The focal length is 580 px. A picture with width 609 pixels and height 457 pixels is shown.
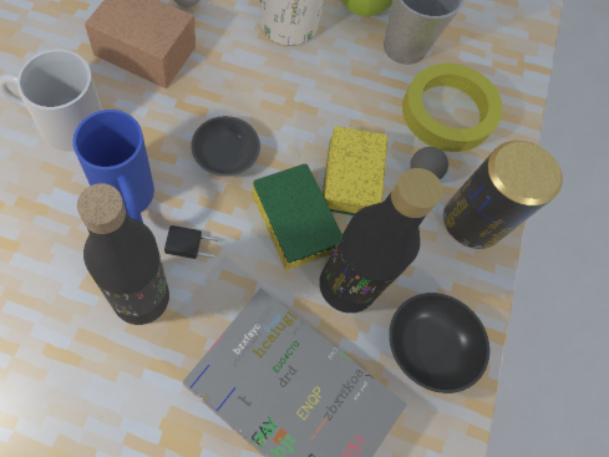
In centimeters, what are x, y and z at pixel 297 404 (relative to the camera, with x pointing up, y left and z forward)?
(-16.0, 0.8, 53.6)

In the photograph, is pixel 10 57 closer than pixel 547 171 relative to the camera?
No

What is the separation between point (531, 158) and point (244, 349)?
12.39 inches

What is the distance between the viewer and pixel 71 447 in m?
0.516

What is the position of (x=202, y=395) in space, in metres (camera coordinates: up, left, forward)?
(-0.153, 0.094, 0.525)

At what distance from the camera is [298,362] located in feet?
1.803

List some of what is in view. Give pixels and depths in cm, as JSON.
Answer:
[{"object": "bowl", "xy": [439, 343], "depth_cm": 60.3}, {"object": "ball", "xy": [431, 161], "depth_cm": 64.1}, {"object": "plug", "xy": [186, 242], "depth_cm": 59.3}, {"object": "sponge", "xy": [354, 169], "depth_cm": 63.3}]

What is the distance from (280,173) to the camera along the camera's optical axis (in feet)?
2.032

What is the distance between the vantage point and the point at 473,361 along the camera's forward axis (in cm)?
58.9

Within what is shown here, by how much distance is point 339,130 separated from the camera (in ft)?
2.131

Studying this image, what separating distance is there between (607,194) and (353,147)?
1.190 meters

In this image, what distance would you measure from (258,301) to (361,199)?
0.511ft

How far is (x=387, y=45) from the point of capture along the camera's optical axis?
0.723 meters

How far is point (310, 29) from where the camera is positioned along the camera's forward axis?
70.5 centimetres

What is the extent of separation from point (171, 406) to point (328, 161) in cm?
30.9

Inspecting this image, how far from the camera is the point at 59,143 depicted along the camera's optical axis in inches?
24.07
